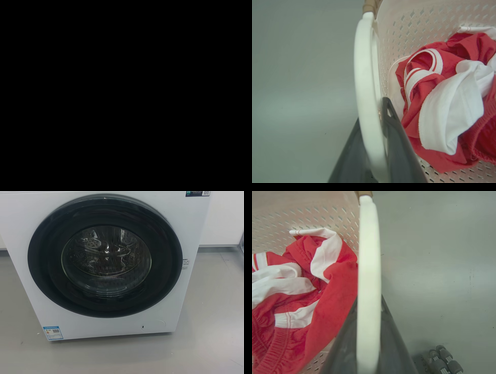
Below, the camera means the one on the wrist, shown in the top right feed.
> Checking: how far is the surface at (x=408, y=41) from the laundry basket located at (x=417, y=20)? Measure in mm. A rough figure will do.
33 mm
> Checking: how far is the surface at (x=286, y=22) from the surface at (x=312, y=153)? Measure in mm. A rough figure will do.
417 mm
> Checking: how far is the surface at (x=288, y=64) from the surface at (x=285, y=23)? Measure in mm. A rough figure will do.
141 mm
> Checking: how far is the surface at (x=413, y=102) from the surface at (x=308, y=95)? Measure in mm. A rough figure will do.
320 mm
